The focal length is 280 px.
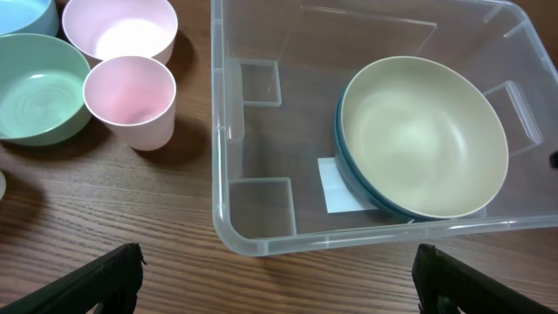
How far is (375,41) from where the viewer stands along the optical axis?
1.230ft

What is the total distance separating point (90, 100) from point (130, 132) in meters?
0.043

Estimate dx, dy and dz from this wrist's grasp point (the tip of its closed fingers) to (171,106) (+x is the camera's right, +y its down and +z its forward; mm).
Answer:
(-98, -80, 162)

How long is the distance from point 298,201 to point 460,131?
22.5 cm

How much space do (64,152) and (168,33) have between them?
7.13 inches

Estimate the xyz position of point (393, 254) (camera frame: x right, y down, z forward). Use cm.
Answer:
(13.7, 11.6, 33.9)

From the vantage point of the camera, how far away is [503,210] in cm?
36.8

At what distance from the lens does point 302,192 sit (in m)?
0.340

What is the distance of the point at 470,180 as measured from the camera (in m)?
0.325

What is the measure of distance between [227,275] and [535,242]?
1.398ft

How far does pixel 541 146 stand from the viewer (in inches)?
12.76

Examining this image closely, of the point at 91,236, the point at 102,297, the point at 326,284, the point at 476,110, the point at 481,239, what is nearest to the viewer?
the point at 102,297

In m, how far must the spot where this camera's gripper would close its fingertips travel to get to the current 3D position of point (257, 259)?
0.220

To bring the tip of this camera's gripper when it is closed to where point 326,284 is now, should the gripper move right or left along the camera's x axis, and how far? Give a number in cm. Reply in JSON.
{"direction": "right", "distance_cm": 5.2}

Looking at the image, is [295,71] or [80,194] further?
[295,71]

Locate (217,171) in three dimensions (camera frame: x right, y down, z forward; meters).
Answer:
(-0.041, 0.009, 0.185)

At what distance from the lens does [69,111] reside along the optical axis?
1.018 ft

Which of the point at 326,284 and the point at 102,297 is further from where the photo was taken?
the point at 326,284

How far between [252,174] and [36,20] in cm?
28.1

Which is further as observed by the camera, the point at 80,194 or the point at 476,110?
the point at 476,110

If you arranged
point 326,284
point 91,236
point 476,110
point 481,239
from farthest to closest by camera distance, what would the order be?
point 481,239 → point 476,110 → point 326,284 → point 91,236

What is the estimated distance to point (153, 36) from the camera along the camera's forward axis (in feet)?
1.208

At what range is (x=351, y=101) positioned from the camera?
333 millimetres

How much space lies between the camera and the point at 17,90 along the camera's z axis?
1.009ft

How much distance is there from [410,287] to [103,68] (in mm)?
397

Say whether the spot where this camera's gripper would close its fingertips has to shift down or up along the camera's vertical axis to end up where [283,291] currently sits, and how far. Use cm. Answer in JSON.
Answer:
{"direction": "down", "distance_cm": 10.7}

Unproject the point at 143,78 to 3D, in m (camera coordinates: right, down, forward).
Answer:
(-0.139, -0.081, 0.288)
